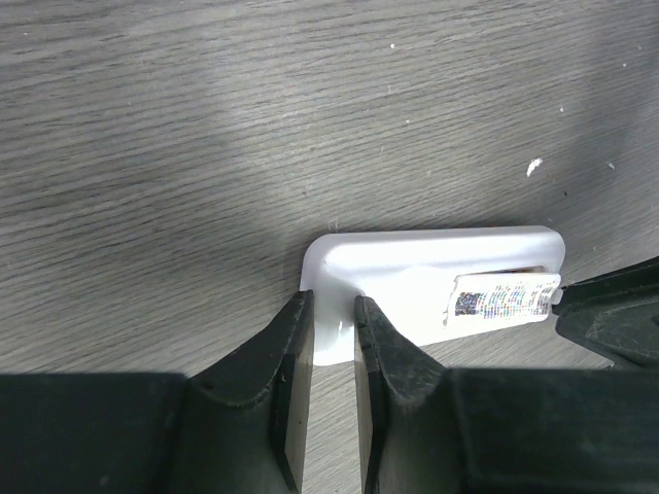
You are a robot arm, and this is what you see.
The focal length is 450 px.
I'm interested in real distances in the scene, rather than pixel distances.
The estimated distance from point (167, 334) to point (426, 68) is 12 cm.
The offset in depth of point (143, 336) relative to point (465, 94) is -3 cm.
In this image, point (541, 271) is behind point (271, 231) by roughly 5 cm.
